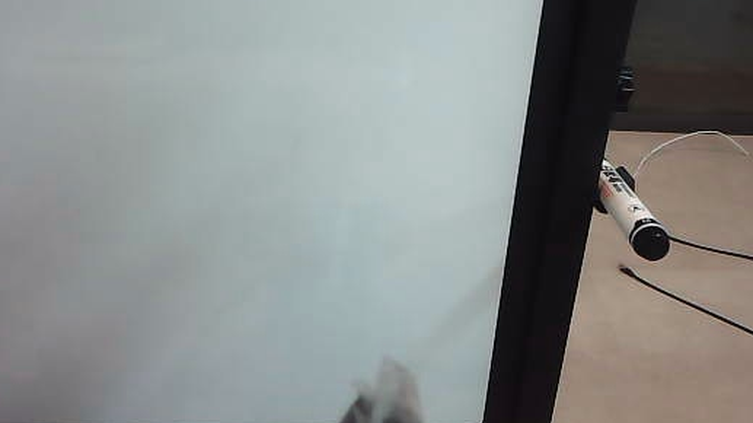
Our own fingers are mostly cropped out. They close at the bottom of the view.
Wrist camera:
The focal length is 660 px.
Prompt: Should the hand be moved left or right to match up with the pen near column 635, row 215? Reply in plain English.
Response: Relative to the gripper, the pen near column 635, row 215 is on the right.

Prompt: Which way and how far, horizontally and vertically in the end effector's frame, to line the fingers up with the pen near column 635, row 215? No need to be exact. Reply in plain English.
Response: Aligning the claw with the pen near column 635, row 215 in gripper coordinates takes 9 centimeters to the right and 9 centimeters down.

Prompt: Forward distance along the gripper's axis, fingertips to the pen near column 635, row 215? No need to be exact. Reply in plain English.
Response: Along the gripper's pointing direction, the pen near column 635, row 215 lies ahead of the fingertips by 17 centimeters.

